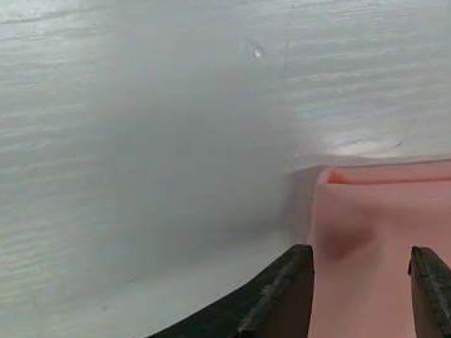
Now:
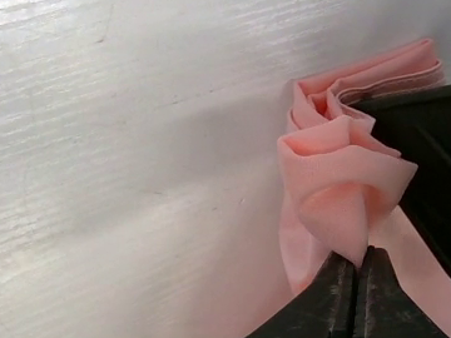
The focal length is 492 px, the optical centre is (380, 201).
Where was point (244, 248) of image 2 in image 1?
hidden
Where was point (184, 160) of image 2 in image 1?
hidden
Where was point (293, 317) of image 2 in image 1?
on the gripper
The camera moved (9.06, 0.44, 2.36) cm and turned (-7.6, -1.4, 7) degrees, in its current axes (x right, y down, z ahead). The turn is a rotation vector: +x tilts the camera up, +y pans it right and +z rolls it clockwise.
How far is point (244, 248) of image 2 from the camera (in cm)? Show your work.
In image 1: hidden, so can't triangulate
Estimated depth ≈ 19.6 cm
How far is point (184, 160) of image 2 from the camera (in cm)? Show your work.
In image 1: hidden, so can't triangulate
Estimated depth ≈ 17.1 cm
